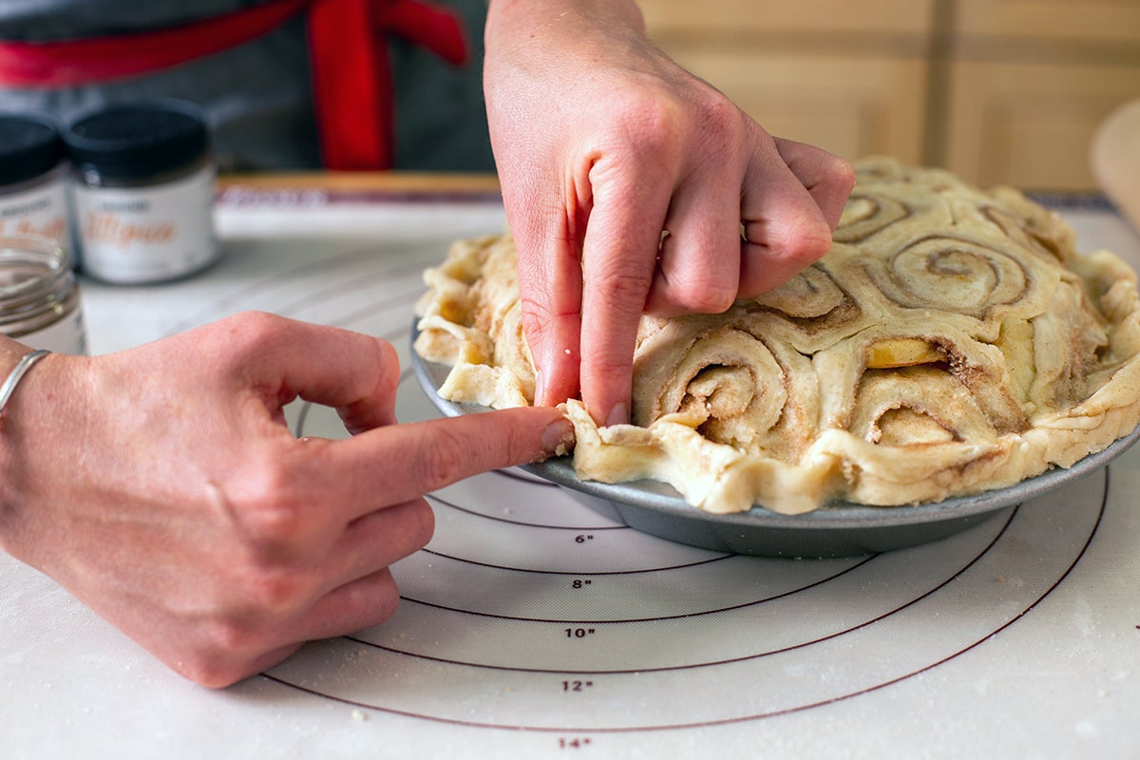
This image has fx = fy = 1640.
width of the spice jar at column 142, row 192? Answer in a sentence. Measured across, the spice jar at column 142, row 192 comes to 2.2 inches.
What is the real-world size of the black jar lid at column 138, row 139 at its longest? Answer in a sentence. Based on the photo, the length of the black jar lid at column 138, row 139 is estimated at 2.2 inches.
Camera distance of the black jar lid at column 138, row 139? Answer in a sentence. The distance between the lens and the black jar lid at column 138, row 139 is 25.7 inches.
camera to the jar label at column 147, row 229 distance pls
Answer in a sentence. The camera sees the jar label at column 147, row 229 at a depth of 26.4 inches.
